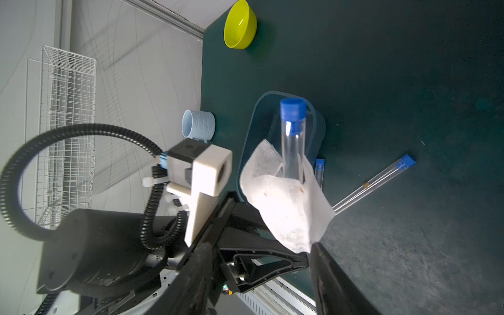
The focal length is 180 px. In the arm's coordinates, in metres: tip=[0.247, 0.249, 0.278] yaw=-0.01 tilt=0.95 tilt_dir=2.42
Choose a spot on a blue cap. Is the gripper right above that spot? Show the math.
Blue cap: pixel (293, 106)
Spot straight below the gripper: (266, 256)
Error right in the picture: about 0.006 m
Error up in the picture: about 0.079 m
Picture right, in the arm's axes = (cos(yaw), sin(yaw)) = (cos(-0.01), sin(-0.01)) = (1.000, -0.010)
Picture up, in the arm's axes = (-sin(yaw), cos(yaw)) = (0.010, 1.000)
Move = error right * picture right + error up * picture up = 0.006 * (1.000, -0.010) + 0.079 * (0.010, 1.000) = (0.007, 0.079) m
Goal = tip + move = (0.247, 0.249) + (0.007, 0.079) = (0.254, 0.328) m
Length of the move = sqrt(0.007^2 + 0.079^2) = 0.079 m
Lined up (within 0.02 m)? 0.079 >= 0.02, so no
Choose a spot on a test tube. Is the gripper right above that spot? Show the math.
Test tube: pixel (405, 162)
Spot straight below the gripper: (266, 256)
Error right in the picture: about 0.027 m
Error up in the picture: about 0.057 m
Picture right, in the arm's axes = (cos(yaw), sin(yaw)) = (cos(-0.01), sin(-0.01)) = (1.000, -0.010)
Picture up, in the arm's axes = (-sin(yaw), cos(yaw)) = (0.010, 1.000)
Move = error right * picture right + error up * picture up = 0.027 * (1.000, -0.010) + 0.057 * (0.010, 1.000) = (0.028, 0.057) m
Goal = tip + move = (0.247, 0.249) + (0.028, 0.057) = (0.275, 0.306) m
Length of the move = sqrt(0.028^2 + 0.057^2) = 0.064 m
Lined up (within 0.02 m)? 0.064 >= 0.02, so no
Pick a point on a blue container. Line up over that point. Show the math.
Blue container: pixel (264, 127)
Spot straight below the gripper: (266, 256)
Error right in the picture: about -0.226 m
Error up in the picture: about 0.144 m
Picture right, in the arm's axes = (cos(yaw), sin(yaw)) = (cos(-0.01), sin(-0.01)) = (1.000, -0.010)
Picture up, in the arm's axes = (-sin(yaw), cos(yaw)) = (0.010, 1.000)
Move = error right * picture right + error up * picture up = -0.226 * (1.000, -0.010) + 0.144 * (0.010, 1.000) = (-0.225, 0.146) m
Goal = tip + move = (0.247, 0.249) + (-0.225, 0.146) = (0.022, 0.395) m
Length of the move = sqrt((-0.225)^2 + 0.146^2) = 0.268 m
Lined up before the move (within 0.02 m)? 0.268 >= 0.02, so no
